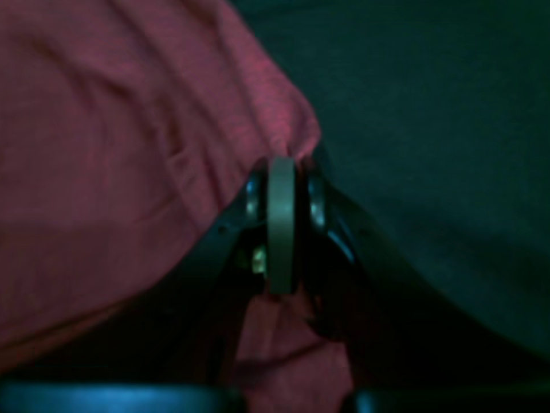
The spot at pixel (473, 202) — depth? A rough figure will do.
Approx. 6 inches
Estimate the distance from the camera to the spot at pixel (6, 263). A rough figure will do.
Approx. 7 inches
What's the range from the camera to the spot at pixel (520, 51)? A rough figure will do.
Approx. 6 inches
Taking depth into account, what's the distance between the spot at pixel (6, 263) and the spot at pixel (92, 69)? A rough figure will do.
Approx. 5 inches
